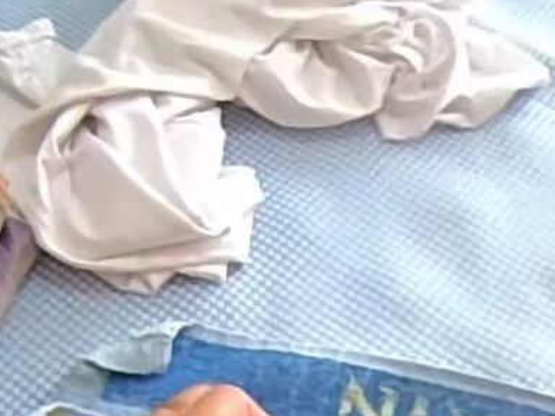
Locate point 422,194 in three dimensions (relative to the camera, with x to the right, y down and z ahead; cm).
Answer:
(7.5, -0.7, 55.8)

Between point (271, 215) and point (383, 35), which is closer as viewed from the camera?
point (271, 215)

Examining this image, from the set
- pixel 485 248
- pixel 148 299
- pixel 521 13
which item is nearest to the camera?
pixel 148 299

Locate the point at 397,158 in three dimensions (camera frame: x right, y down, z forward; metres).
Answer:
(0.064, -0.027, 0.575)

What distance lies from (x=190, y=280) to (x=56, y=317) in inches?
2.68

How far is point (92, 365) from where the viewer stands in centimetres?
44.1

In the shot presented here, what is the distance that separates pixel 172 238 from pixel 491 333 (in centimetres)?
16.0

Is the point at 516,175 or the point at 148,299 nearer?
the point at 148,299

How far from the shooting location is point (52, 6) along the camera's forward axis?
0.655 meters

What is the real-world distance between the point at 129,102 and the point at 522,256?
21.4cm

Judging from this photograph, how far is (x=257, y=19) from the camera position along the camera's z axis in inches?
21.99

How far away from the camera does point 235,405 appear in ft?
1.289

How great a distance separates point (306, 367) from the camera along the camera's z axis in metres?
0.461

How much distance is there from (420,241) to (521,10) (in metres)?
0.199

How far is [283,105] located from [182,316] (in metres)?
0.143

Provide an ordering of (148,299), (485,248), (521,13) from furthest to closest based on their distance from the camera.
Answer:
(521,13)
(485,248)
(148,299)

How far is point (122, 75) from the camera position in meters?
0.526

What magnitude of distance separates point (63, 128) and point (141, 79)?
50mm

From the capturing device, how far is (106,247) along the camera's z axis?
485 mm

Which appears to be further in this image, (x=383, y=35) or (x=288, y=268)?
(x=383, y=35)

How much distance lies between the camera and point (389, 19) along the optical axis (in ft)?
1.918

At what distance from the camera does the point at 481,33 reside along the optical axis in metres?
0.629

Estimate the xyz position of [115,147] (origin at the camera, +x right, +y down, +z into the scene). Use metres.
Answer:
(-0.080, -0.030, 0.499)
